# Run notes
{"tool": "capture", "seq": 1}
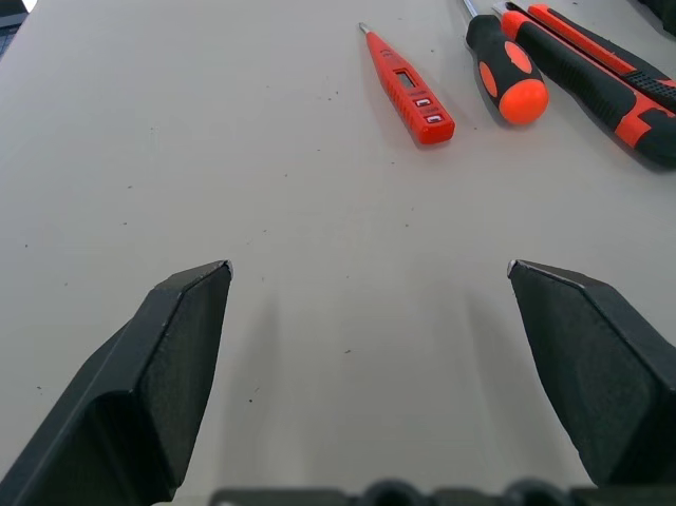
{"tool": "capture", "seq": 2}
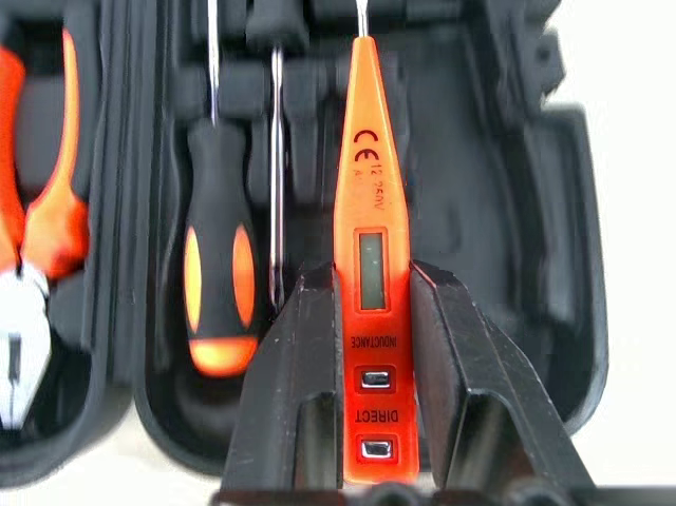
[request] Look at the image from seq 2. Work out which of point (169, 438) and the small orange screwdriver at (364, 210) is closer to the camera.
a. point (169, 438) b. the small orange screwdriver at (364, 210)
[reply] b
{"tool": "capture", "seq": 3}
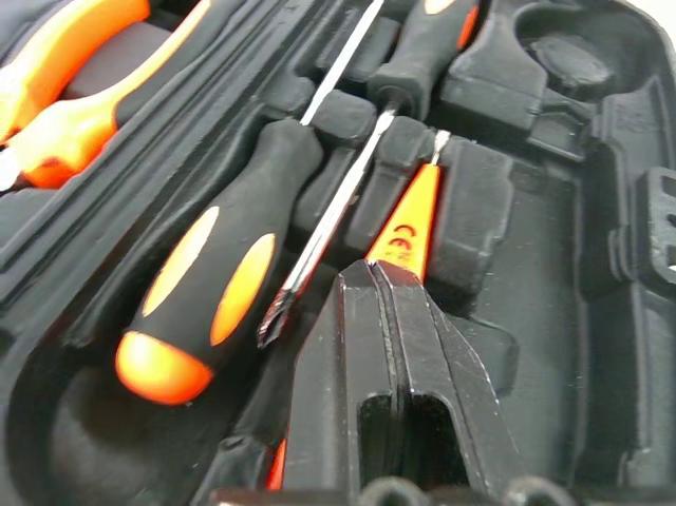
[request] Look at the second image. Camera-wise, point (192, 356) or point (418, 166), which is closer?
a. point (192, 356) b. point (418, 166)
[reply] a
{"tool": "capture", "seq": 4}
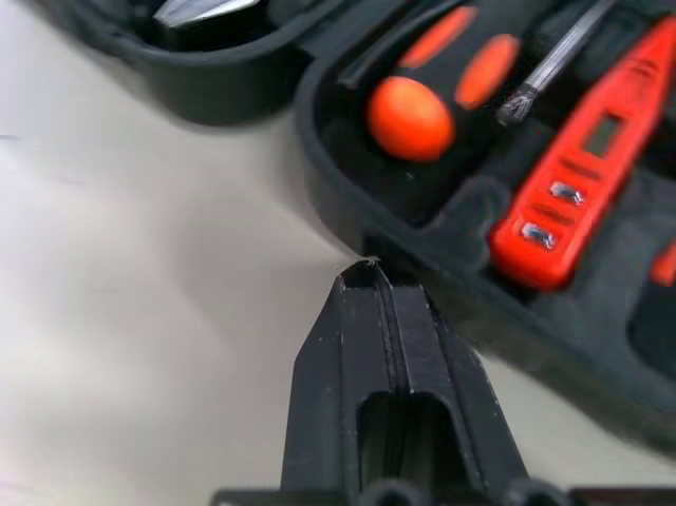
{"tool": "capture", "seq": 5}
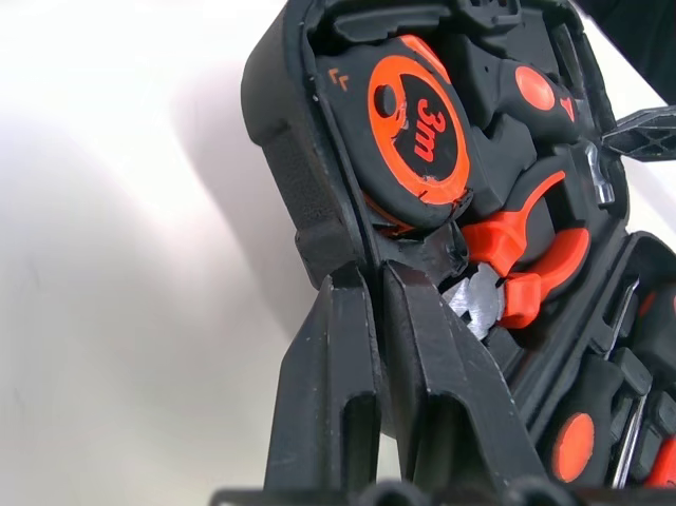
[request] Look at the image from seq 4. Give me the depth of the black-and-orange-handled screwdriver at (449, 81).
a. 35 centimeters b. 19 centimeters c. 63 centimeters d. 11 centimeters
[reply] d
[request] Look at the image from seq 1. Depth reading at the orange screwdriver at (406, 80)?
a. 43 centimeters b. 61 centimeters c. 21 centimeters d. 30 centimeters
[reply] c
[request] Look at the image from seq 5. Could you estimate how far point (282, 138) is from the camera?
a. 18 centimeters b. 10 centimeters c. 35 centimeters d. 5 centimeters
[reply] b
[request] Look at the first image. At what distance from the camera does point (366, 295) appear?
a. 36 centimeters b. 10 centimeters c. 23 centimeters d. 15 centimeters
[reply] d
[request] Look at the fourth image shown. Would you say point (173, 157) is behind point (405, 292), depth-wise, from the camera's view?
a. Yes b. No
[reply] a
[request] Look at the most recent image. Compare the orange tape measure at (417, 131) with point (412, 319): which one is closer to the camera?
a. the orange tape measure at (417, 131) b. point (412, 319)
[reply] b
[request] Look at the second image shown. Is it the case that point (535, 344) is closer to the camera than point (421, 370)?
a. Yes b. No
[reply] b
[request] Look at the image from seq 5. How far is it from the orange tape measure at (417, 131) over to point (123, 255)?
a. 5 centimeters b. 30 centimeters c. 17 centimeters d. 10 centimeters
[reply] d
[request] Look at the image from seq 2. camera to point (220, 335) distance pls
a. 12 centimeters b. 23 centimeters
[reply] a
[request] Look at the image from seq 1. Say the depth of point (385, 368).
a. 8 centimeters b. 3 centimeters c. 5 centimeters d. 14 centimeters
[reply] d
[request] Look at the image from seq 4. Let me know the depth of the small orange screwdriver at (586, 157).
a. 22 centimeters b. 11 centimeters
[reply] b
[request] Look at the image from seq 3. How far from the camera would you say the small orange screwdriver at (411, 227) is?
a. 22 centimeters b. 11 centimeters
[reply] b
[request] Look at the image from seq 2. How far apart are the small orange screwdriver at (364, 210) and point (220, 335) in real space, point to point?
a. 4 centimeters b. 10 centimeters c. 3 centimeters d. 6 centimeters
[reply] d
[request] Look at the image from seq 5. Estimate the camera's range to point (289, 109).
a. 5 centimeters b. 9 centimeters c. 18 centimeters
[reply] b
